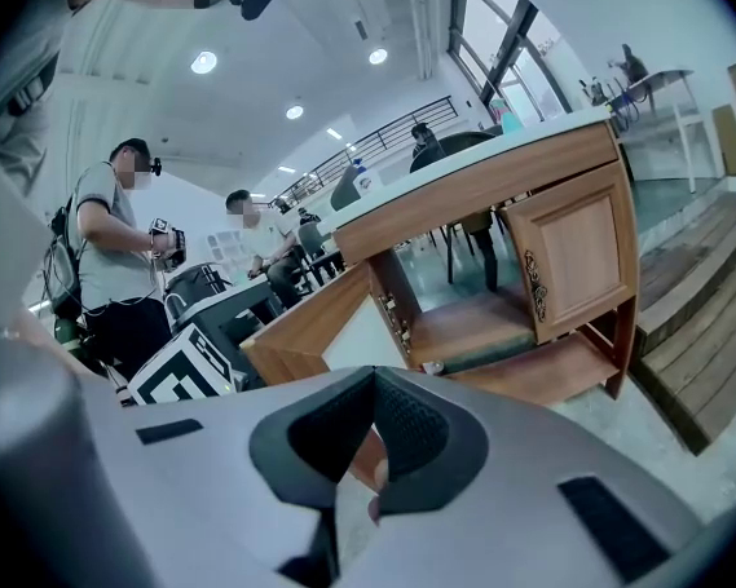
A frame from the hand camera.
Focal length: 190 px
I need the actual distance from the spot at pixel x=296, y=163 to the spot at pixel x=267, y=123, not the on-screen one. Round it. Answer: About 1.8 m apart.
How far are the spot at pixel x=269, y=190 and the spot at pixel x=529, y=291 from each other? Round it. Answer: Looks like 8.3 m.
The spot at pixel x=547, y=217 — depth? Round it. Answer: It's 0.2 m away.
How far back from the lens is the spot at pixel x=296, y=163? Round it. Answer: Looks like 5.8 m.
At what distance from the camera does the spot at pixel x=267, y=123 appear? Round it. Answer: Roughly 4.1 m from the viewpoint.
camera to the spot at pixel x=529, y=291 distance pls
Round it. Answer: The spot at pixel x=529, y=291 sits about 0.3 m away.
